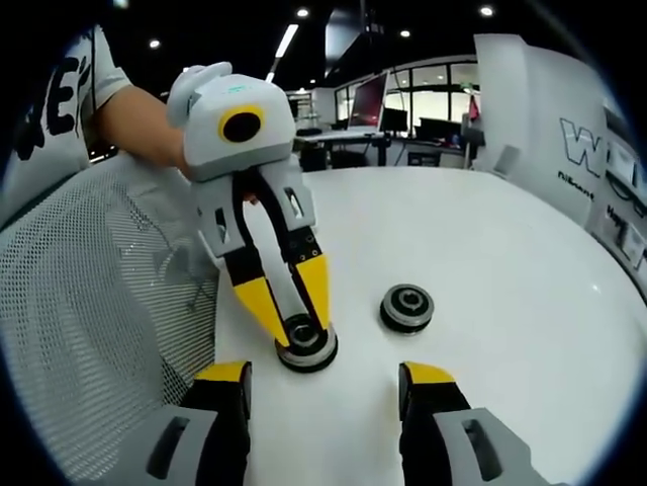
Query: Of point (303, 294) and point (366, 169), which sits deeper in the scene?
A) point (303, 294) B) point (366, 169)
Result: B
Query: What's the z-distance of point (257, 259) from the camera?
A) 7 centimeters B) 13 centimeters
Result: B
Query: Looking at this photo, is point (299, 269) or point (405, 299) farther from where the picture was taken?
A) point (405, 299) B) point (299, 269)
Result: A
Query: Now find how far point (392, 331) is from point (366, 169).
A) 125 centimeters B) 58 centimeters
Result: B
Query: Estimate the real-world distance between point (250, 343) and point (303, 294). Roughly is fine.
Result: 6 centimeters.
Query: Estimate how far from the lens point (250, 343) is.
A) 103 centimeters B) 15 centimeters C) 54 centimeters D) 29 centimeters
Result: B
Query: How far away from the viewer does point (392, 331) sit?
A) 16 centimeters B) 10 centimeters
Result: A
